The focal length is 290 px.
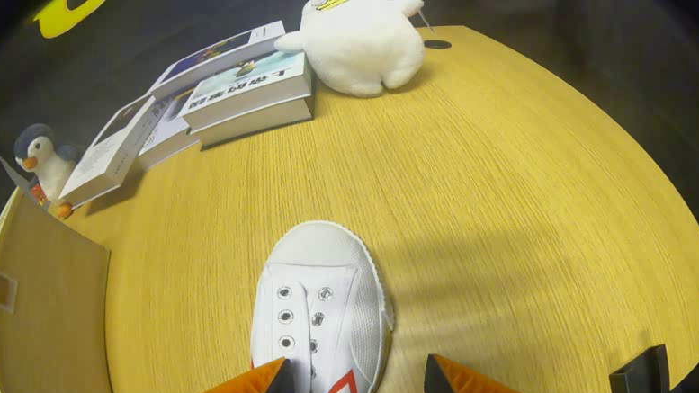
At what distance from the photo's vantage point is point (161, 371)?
190 mm

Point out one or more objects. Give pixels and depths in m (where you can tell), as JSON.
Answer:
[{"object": "small penguin plush", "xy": [40, 156]}, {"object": "plump white duck plush", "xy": [360, 40], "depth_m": 0.304}, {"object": "storage box", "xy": [45, 318]}, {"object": "wooden desk", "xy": [495, 211], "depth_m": 0.230}, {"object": "white canvas shoe", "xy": [319, 336], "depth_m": 0.148}]

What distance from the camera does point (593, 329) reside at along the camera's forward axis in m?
0.14

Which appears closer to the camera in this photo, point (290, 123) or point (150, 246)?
point (150, 246)

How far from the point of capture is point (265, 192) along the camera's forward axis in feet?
0.98

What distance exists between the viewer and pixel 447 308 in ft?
0.61

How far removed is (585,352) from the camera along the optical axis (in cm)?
13.5

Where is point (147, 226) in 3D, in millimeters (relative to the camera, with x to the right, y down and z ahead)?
(-257, 30, 311)

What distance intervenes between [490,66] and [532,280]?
382mm

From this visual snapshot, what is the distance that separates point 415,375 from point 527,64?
0.53m

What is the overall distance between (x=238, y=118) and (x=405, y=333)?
1.076ft

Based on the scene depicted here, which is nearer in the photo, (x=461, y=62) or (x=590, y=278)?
(x=590, y=278)

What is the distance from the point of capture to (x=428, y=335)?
0.17m

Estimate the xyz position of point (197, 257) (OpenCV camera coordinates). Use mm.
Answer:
(-153, 64, 263)

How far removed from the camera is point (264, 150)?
343 millimetres

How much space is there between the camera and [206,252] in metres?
0.26

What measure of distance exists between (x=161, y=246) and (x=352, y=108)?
0.29m
